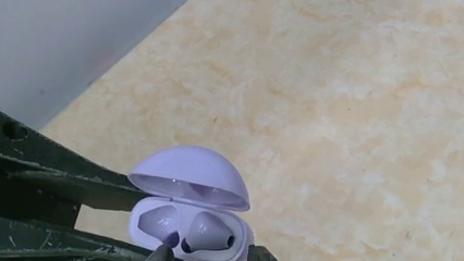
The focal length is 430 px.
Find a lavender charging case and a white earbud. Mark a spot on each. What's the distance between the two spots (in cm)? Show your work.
Lavender charging case: at (196, 186), depth ~ 14.8 cm
White earbud: at (208, 234), depth ~ 15.1 cm
Gap in the image plane ~ 1.7 cm
Depth gap = 15.1 - 14.8 = 0.3 cm
Distance = sqrt(gap in the image plane**2 + depth gap**2) = sqrt(1.7**2 + 0.3**2) = 1.7 cm
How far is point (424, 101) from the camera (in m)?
0.47
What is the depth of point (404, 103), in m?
0.47
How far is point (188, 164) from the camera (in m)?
0.15
